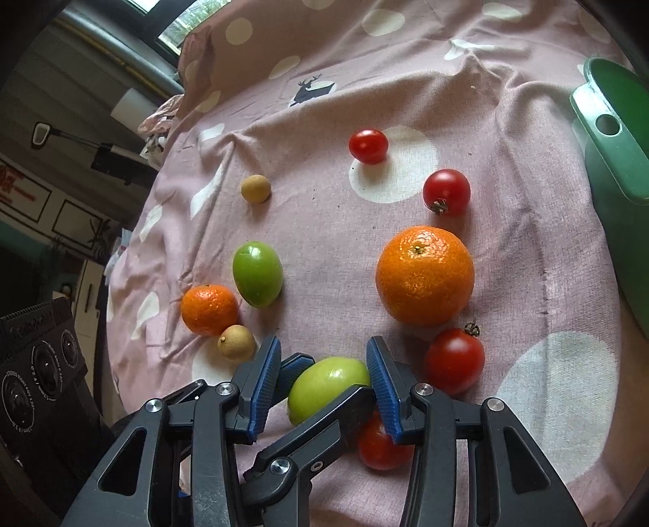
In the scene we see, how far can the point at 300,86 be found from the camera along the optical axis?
0.270m

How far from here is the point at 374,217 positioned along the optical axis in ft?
0.519

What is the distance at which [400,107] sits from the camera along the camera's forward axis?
15.9 centimetres

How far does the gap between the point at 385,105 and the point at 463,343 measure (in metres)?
0.183

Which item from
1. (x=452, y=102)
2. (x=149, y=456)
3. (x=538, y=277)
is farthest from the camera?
(x=452, y=102)

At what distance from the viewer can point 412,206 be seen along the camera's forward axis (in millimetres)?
147

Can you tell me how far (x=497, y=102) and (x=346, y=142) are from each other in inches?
5.15

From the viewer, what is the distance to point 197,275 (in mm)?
194

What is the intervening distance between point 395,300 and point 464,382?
47 millimetres

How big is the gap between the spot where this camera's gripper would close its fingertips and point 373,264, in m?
0.056

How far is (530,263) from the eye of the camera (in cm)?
9.3

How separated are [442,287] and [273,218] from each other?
153 mm

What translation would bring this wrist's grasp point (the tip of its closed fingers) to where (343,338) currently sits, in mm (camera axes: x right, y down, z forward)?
(10, -2, 11)

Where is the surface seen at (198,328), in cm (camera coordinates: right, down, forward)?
(-8.7, 3.5, 15.6)

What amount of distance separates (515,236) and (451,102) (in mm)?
116

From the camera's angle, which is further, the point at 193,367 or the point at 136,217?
the point at 136,217

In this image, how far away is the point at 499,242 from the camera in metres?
0.106

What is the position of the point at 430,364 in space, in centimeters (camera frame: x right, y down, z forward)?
(4.6, 3.7, 9.7)

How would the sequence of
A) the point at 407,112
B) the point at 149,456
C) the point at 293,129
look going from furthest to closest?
the point at 293,129 > the point at 407,112 > the point at 149,456

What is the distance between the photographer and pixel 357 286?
148mm

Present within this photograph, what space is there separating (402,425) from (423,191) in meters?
0.119

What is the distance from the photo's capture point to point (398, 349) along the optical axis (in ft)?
0.403

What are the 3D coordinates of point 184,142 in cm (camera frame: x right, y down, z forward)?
(-28.3, -27.7, 39.9)

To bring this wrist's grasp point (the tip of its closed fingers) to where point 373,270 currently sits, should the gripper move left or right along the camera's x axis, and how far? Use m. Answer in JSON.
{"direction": "right", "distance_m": 0.028}

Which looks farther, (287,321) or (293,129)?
(293,129)

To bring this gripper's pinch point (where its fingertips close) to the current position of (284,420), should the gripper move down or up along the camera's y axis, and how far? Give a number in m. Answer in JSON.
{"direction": "down", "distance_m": 0.050}

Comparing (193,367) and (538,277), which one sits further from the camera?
(193,367)
